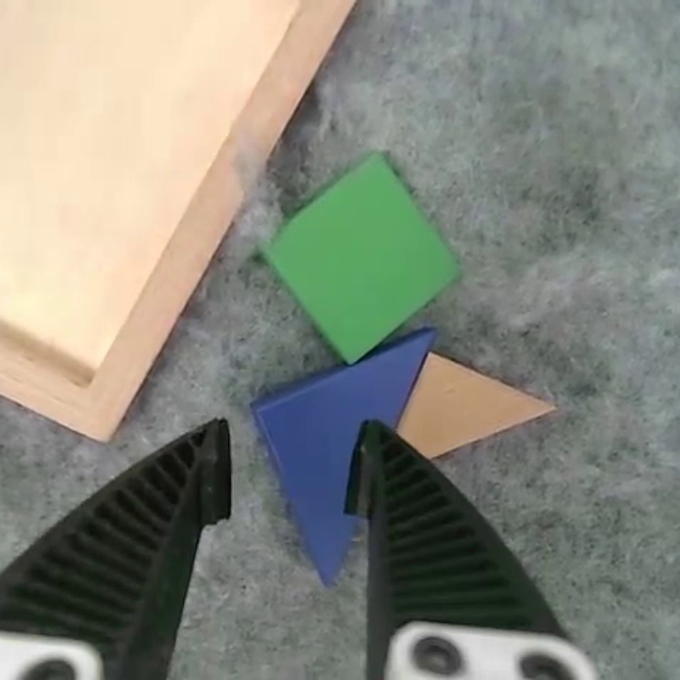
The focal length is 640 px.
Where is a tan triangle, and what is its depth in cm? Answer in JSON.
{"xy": [458, 407], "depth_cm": 15.6}
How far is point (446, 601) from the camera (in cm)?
8.3
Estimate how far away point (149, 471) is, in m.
0.114
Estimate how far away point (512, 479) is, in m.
0.168
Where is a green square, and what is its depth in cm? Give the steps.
Location: (361, 258)
Edge pixels: (303, 306), (420, 212)
Size in pixels = √((420 − 303)² + (306 − 212)²) = 150 px
Actual size ≈ 3.5 cm
Distance from the camera = focal length × actual size ÷ size in pixels = 640 × 3.5 ÷ 150 = 14.9 cm
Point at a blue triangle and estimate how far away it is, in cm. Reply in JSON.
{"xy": [310, 421], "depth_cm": 15.3}
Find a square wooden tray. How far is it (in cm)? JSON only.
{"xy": [33, 166], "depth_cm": 14.7}
